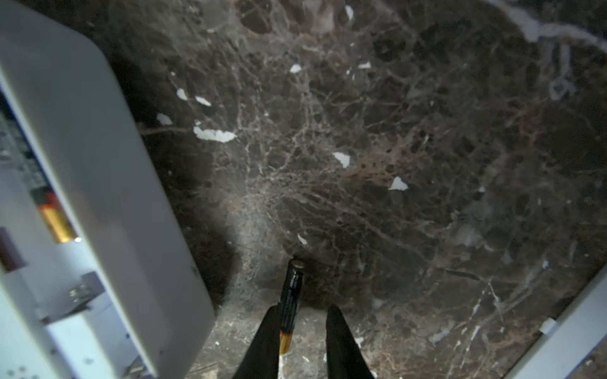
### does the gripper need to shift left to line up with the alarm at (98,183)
yes

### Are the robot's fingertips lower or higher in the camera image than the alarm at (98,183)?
lower

